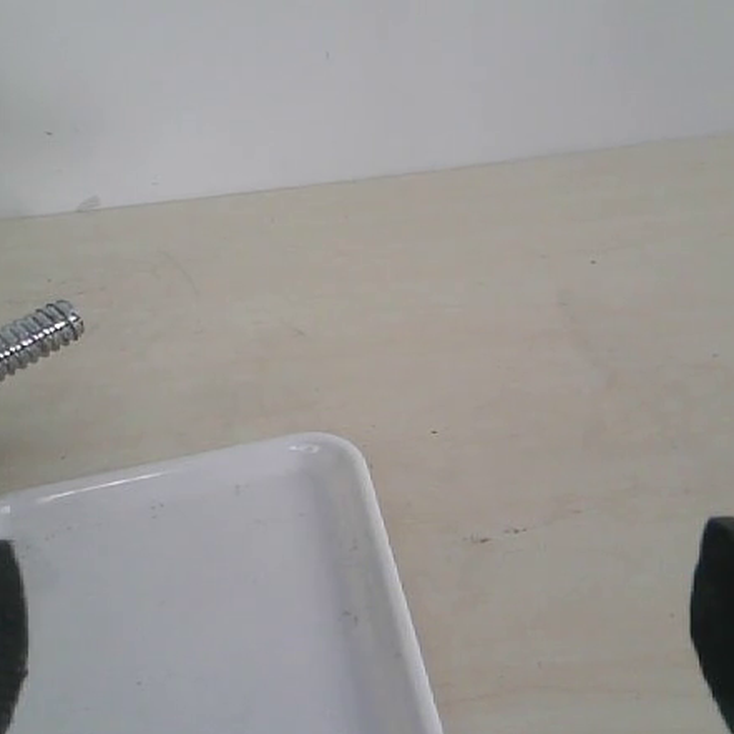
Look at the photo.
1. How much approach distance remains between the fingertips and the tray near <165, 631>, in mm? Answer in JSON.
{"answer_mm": 164}
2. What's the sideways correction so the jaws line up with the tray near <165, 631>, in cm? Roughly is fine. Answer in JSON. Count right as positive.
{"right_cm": -7}
